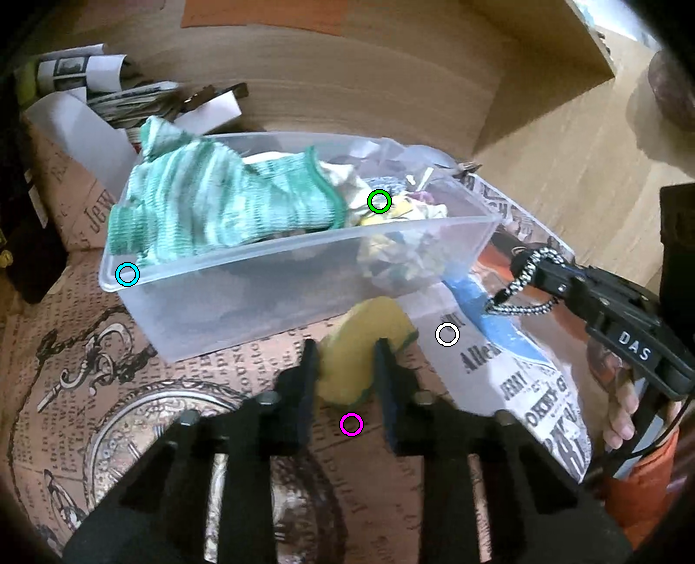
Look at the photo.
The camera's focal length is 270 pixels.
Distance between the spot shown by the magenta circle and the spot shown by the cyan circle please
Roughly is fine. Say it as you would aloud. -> five inches
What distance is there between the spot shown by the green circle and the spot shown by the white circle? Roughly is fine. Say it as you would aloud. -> four inches
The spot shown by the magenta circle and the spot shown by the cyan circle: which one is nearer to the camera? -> the spot shown by the cyan circle
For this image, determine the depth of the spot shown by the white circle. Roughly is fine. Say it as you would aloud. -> seven inches
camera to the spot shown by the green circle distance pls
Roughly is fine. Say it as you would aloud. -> seven inches
